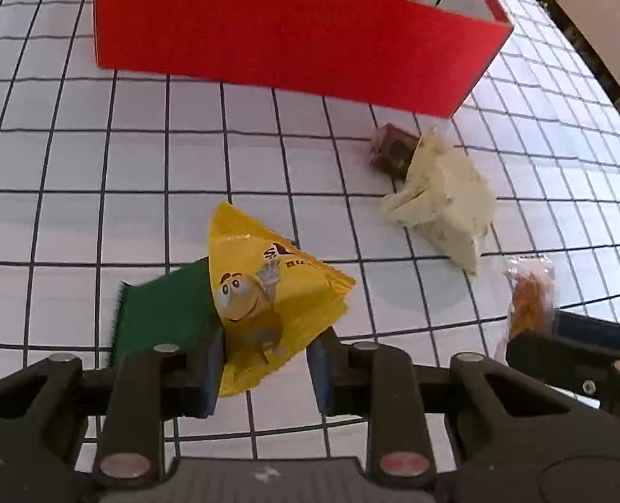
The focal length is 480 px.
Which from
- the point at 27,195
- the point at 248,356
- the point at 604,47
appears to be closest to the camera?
the point at 248,356

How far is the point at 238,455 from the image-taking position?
0.220m

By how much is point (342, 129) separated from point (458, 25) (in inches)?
4.40

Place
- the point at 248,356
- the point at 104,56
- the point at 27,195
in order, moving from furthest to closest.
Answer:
the point at 104,56
the point at 27,195
the point at 248,356

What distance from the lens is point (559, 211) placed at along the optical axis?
372mm

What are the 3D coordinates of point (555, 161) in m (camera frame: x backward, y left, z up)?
(-0.402, -0.234, 0.079)

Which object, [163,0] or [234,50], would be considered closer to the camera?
[163,0]

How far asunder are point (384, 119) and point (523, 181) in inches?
5.23

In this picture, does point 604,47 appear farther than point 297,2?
Yes

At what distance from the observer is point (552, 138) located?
41.6 cm

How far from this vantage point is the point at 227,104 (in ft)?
1.028

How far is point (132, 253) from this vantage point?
0.814 ft

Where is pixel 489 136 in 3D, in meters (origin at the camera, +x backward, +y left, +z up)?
(-0.384, -0.157, 0.097)

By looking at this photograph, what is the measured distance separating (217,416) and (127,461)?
0.173 metres

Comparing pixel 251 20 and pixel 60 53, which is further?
pixel 60 53

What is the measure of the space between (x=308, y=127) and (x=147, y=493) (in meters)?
0.295

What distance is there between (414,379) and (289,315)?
5.4cm

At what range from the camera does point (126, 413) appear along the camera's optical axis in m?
0.076

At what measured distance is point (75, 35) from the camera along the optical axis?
0.993ft

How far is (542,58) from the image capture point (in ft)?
1.601

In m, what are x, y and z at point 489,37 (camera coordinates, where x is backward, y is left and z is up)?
(-0.285, -0.126, 0.142)

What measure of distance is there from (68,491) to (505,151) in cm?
40.4

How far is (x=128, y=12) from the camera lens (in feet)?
0.826
